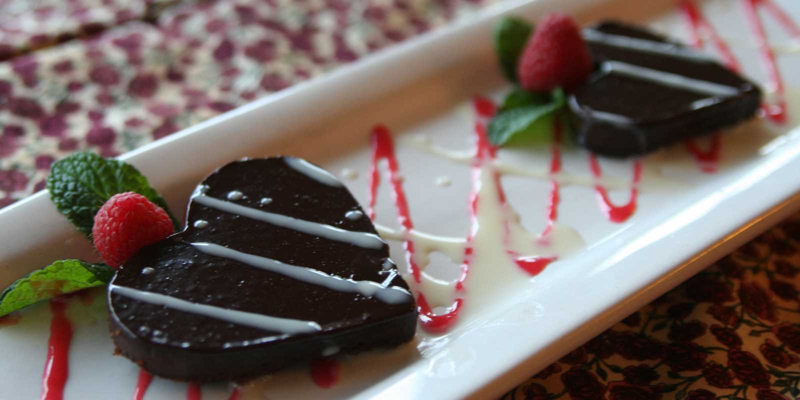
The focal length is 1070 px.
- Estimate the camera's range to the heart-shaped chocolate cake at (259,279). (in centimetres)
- Around 23.5 cm
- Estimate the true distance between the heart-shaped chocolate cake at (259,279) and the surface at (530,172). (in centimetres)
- Around 9.6 cm
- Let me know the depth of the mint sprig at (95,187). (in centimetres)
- Around 25.4 cm
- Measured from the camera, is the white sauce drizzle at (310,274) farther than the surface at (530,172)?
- Nope
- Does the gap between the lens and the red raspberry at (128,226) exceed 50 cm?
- Nope
